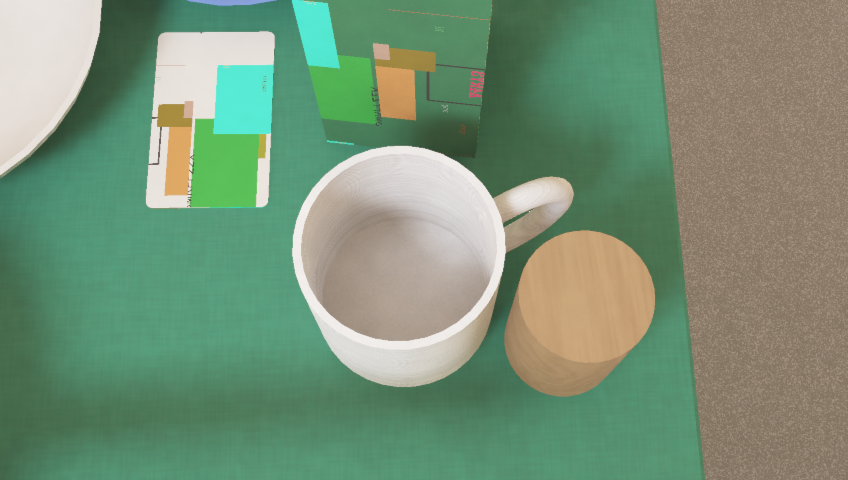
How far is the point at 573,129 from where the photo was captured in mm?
470

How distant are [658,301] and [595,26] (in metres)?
0.133

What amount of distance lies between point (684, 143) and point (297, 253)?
109.6 cm

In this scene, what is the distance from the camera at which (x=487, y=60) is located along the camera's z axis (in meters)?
0.481

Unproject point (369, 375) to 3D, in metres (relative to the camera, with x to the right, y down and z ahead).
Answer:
(-0.022, 0.055, 0.425)

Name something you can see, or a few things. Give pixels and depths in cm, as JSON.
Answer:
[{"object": "cylinder", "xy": [577, 312], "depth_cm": 36.7}, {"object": "card", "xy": [211, 120], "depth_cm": 47.2}]

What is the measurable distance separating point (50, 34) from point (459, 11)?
226mm

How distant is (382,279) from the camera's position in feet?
1.463

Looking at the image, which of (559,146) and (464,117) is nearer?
(464,117)

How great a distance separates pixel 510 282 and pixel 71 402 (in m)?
0.191

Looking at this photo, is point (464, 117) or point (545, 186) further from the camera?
point (464, 117)

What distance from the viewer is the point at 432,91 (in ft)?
1.329

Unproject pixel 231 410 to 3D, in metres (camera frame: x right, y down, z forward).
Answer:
(-0.080, 0.071, 0.434)

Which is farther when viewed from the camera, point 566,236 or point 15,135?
point 15,135

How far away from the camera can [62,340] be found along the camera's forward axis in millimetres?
443

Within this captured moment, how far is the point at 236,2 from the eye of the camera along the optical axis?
1.533ft

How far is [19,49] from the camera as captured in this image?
0.479 meters

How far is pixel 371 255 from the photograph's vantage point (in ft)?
1.474
